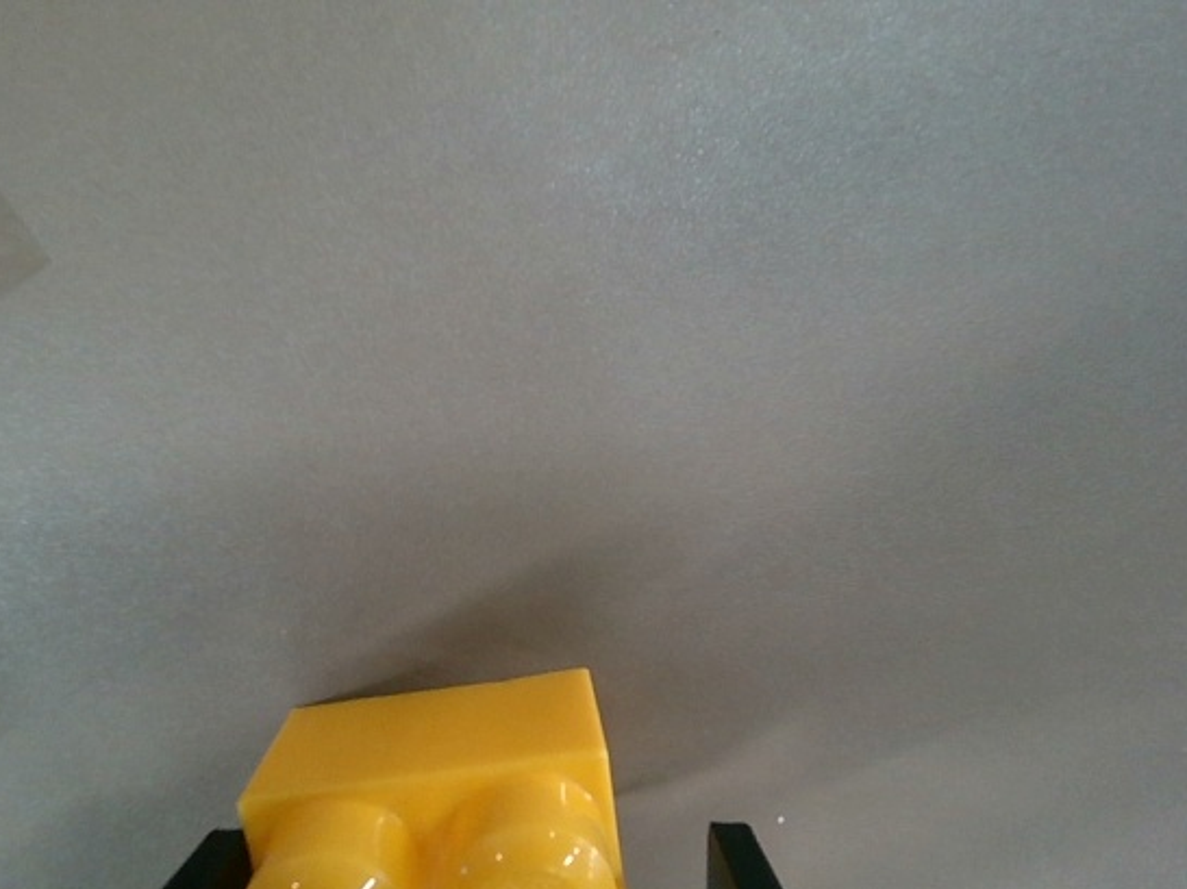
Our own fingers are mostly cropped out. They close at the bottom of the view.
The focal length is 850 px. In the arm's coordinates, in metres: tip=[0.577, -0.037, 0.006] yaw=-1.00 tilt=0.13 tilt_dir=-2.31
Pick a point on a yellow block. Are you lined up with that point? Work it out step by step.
Yellow block: at (451, 809)
Spot straight below the gripper: (484, 849)
Gap right in the picture: about -0.004 m
Gap up in the picture: about 0.023 m
Picture right, in the arm's axes = (cos(yaw), sin(yaw)) = (cos(-1.00), sin(-1.00)) = (0.540, -0.841)
Picture up, in the arm's axes = (-sin(yaw), cos(yaw)) = (0.841, 0.540)
Move = gap right * picture right + gap up * picture up = -0.004 * (0.540, -0.841) + 0.023 * (0.841, 0.540) = (0.017, 0.016) m
Goal = tip + move = (0.577, -0.037) + (0.017, 0.016) = (0.594, -0.021) m
Length of the move = sqrt(0.017^2 + 0.016^2) = 0.023 m
Lined up (within 0.02 m)? 0.023 >= 0.02, so no
